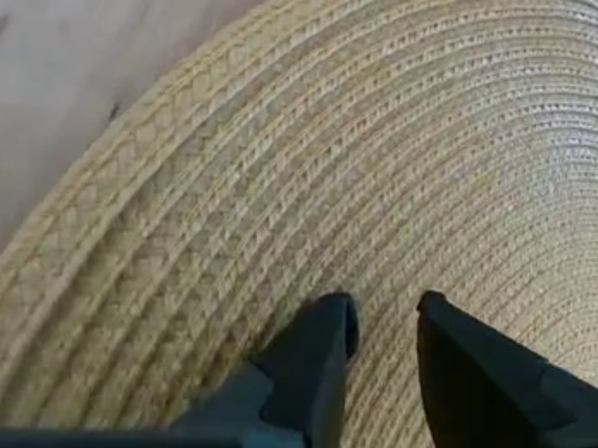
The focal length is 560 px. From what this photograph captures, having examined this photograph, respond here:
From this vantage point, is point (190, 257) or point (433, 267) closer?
point (190, 257)

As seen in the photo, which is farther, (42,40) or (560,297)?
(560,297)

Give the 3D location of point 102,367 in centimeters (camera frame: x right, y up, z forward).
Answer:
(-2.7, -2.0, 7.8)

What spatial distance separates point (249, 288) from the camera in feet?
0.300

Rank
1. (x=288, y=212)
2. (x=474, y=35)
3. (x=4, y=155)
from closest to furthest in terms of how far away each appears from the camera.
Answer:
(x=4, y=155), (x=288, y=212), (x=474, y=35)

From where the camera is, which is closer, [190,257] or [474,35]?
[190,257]

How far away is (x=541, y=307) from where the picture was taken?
140 mm

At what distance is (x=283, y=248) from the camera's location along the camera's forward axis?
95 mm

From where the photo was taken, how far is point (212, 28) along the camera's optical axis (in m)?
0.084

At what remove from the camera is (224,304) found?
89mm

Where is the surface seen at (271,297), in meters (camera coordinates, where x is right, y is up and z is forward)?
(-0.004, -0.012, 0.094)

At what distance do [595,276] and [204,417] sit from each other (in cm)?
13.3

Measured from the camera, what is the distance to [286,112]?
0.095 m

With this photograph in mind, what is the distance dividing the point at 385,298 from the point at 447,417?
0.089 ft

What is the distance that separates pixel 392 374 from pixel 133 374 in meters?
0.053

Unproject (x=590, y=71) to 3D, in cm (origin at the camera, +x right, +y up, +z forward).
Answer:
(8.0, 4.2, 14.8)

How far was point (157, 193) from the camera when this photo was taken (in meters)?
0.082

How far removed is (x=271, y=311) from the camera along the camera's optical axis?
9.4 centimetres

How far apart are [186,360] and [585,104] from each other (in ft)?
0.413

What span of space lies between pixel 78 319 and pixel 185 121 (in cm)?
3.1

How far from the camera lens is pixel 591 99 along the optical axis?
5.88 inches

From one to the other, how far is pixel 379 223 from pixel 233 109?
0.037 metres

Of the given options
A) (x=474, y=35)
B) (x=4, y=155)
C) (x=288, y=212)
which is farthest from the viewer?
(x=474, y=35)
